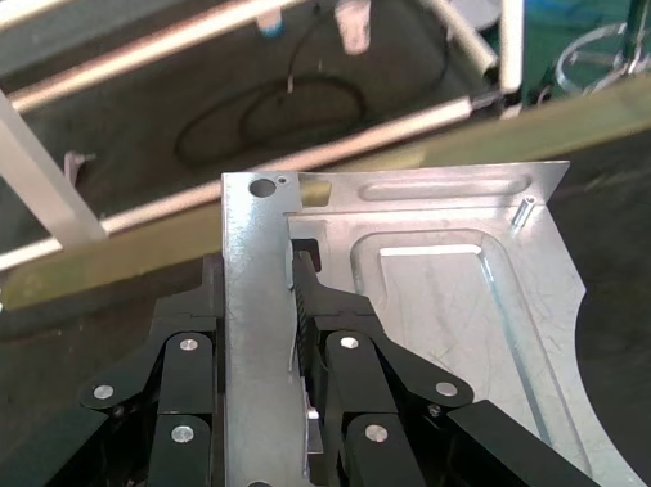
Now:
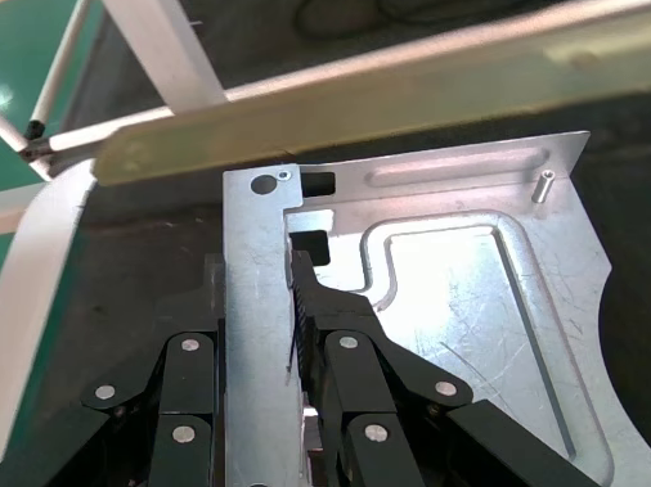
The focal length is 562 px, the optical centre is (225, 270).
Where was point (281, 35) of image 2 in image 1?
[164, 163]
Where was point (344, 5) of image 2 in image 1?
[214, 135]
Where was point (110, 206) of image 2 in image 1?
[15, 323]
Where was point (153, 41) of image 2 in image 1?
[39, 203]
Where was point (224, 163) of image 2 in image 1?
[96, 284]
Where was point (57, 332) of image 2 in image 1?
out of view
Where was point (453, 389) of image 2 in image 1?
on the gripper
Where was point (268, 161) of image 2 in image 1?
[127, 280]
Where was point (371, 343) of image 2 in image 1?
on the gripper
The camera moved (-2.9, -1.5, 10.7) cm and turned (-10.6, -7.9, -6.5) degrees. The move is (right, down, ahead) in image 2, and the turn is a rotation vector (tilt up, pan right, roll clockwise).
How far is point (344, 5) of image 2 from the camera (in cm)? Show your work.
In image 1: (214, 135)
Lens distortion: small
With the camera's turn undone = (214, 135) rotated by (10.6, 7.9, 6.5) degrees = (317, 21)
Disparity in x = 317 − 344 = -27 px
Pixels from centre = 317 − 225 = 92 px
Depth = (focal length × move right − pixels from centre × move ahead) / disparity = (562 × (-2.9) − 92 × 10.7) / (-27) = (-1629.8 − 984.4) / (-27) = -2614.2 / (-27) = 96.8 cm
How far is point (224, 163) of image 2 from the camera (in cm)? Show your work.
In image 1: (96, 284)
Lens distortion: small
With the camera's turn undone = (96, 284) rotated by (10.6, 7.9, 6.5) degrees = (179, 170)
Disparity in x = 179 − 224 = -45 px
Pixels from centre = 179 − 225 = -46 px
Depth = (focal length × move right − pixels from centre × move ahead) / disparity = (562 × (-2.9) − (-46) × 10.7) / (-45) = (-1629.8 − (-492.2)) / (-45) = -1137.6 / (-45) = 25.3 cm
